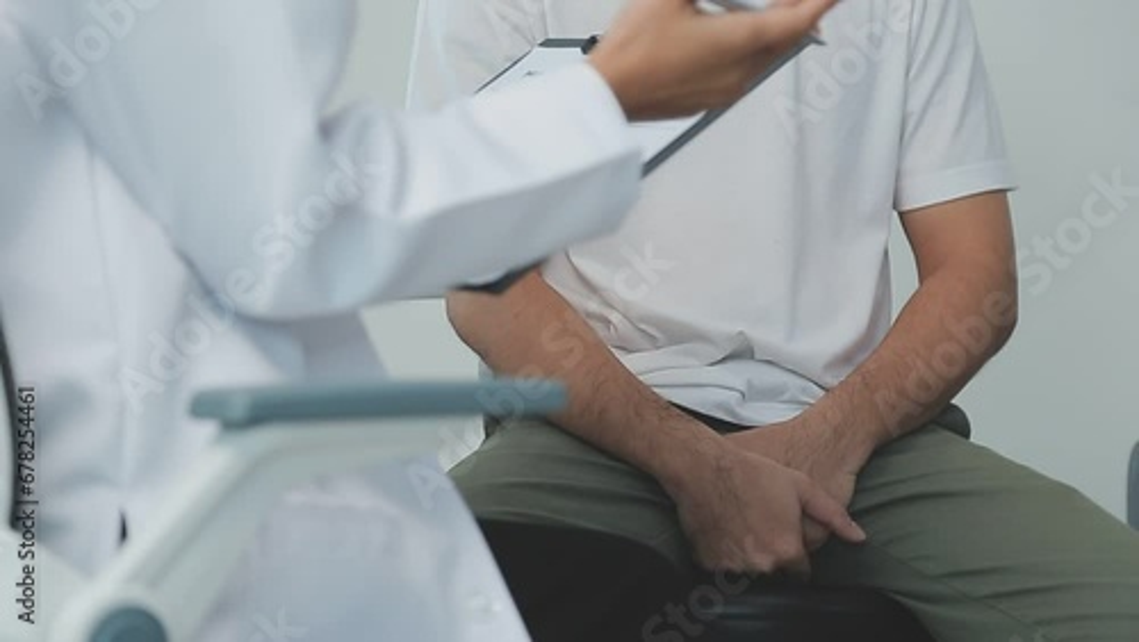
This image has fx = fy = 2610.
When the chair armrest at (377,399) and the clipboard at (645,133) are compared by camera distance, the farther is the clipboard.
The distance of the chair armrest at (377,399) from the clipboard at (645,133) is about forty-three centimetres.
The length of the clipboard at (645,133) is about thirty-two centimetres.
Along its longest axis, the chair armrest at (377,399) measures twenty-three centimetres.
